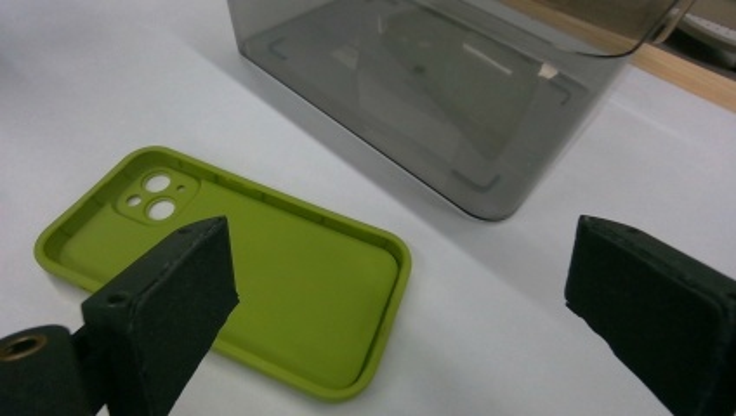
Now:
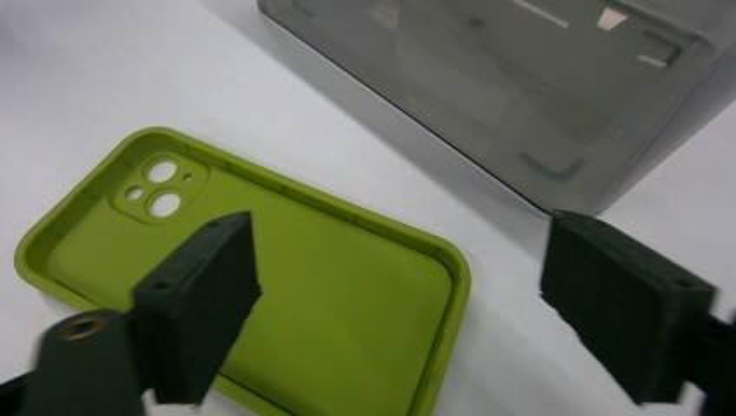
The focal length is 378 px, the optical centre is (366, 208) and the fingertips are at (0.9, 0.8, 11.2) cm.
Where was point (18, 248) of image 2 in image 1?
[36, 244]
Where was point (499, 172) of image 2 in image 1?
[436, 185]
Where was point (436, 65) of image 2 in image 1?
[389, 101]
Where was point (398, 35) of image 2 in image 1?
[359, 76]
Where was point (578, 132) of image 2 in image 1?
[493, 154]
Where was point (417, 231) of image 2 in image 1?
[372, 227]
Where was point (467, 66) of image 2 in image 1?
[414, 103]
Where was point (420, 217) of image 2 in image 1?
[374, 219]
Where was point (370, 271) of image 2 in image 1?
[333, 260]
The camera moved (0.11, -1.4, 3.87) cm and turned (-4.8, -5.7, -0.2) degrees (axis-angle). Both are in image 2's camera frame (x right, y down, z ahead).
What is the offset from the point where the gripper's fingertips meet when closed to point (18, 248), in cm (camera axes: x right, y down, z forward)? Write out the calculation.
In image 1: (36, 244)
Lens distortion: small
Without the rotation = (36, 244) rotated by (4.8, 5.7, 0.2) degrees = (98, 210)
Parallax in x = 98 - 18 = 80 px
Pixels from centre = 98 - 366 = -268 px
Depth = (focal length * move right - pixels from centre * move ahead) / parallax = (378 * 0.11 - (-268) * 3.87) / 80 = (41.58 - (-1037.16)) / 80 = 1078.74 / 80 = 13.5 cm
Right of the camera: about -12.6 cm
Down from the camera: about 1.4 cm
Offset = (right, down, depth) - fingertips = (-12.6, 1.4, 13.5) - (0.9, 0.8, 11.2) = (-13.5, 0.6, 2.3) cm
Would the fingertips close on that exact spot? no
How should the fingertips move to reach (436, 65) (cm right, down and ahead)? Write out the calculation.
In image 1: (389, 101)
Lens distortion: small, but the parallax is too slight for a reliable depth
Estimated depth: about 14.5 cm
Right of the camera = (x - centre x) * depth / focal length = (436 - 366) * 14.5 / 378 = 2.7 cm
Down from the camera = (y - centre y) * depth / focal length = (65 - 208) * 14.5 / 378 = -5.5 cm
Offset = (right, down, depth) - fingertips = (2.7, -5.5, 14.5) - (0.9, 0.8, 11.2) = (1.8, -6.3, 3.3) cm
Would the fingertips close on that exact spot? no
